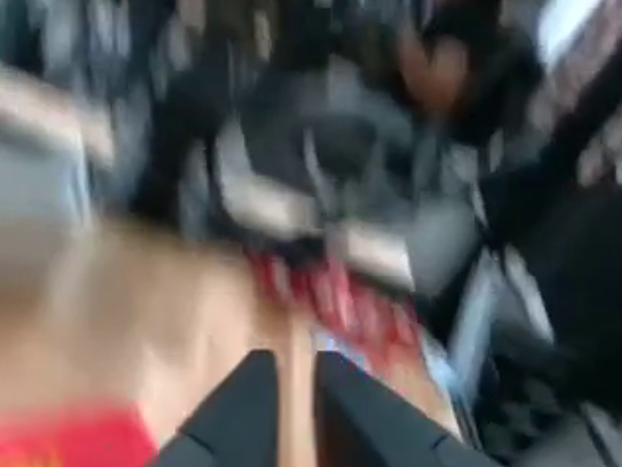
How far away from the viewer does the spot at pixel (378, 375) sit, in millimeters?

654 millimeters, roughly.

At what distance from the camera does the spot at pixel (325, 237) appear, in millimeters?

Roughly 744 millimeters.

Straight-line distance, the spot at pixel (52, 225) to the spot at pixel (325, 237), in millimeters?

About 344 millimeters, straight-line.

